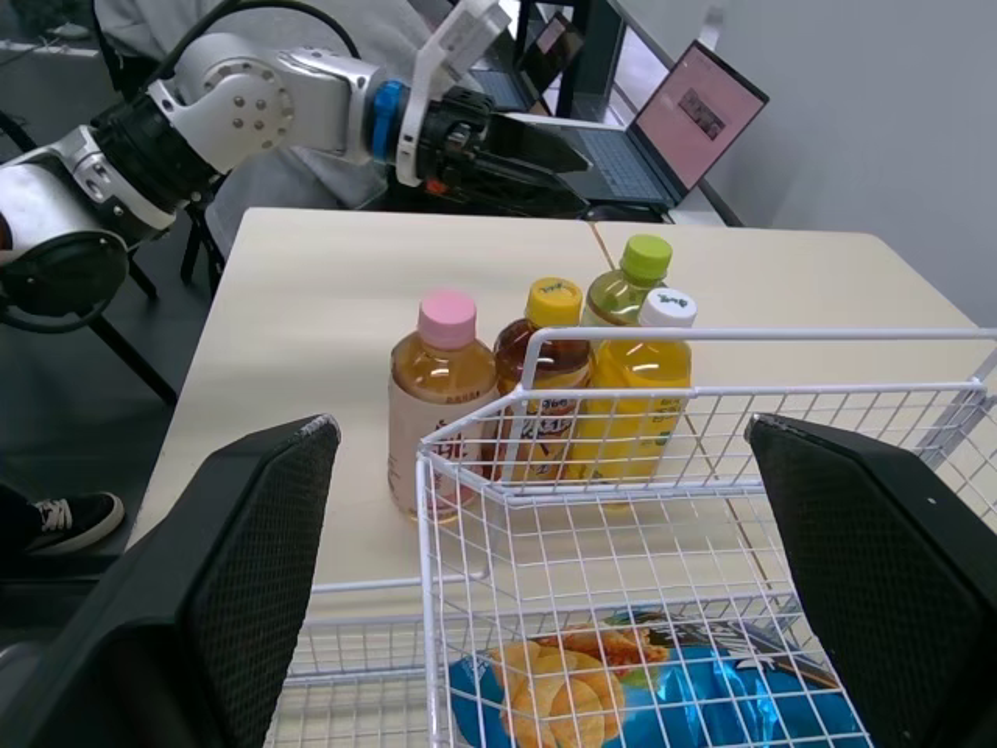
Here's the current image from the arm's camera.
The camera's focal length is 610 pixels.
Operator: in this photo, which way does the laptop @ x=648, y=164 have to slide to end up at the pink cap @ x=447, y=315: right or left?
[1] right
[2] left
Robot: 2
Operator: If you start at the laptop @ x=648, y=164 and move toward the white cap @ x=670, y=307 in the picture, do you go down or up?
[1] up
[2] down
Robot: 2
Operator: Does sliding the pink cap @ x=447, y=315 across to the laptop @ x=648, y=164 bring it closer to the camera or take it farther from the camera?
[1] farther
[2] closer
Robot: 1
